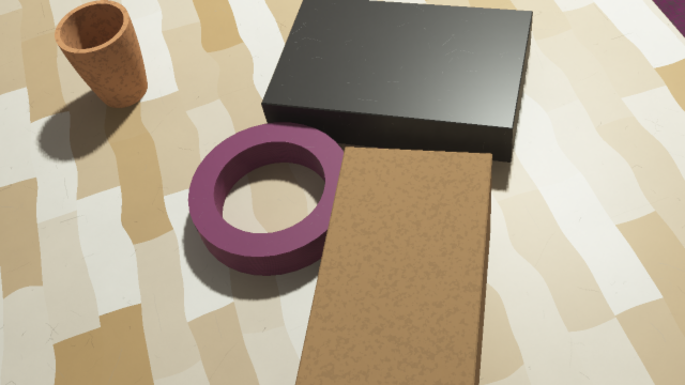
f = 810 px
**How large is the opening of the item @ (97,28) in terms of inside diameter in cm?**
Approximately 4.8 centimeters

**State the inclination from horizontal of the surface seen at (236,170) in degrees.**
Approximately 90 deg

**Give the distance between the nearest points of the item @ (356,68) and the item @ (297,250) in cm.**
Approximately 0.4 centimeters

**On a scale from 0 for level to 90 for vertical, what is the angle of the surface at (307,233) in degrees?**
Approximately 0 deg

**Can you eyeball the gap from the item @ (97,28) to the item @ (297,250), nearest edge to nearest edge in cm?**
Approximately 10.0 centimeters

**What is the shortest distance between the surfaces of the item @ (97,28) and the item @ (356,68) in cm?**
Approximately 10.8 centimeters

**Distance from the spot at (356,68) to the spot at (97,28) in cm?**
Approximately 20.8 centimeters

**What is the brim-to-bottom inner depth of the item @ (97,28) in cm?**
Approximately 6.5 centimeters

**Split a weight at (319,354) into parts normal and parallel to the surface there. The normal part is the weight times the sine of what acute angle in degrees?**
Approximately 90 deg

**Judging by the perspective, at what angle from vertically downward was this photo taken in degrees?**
Approximately 37 deg

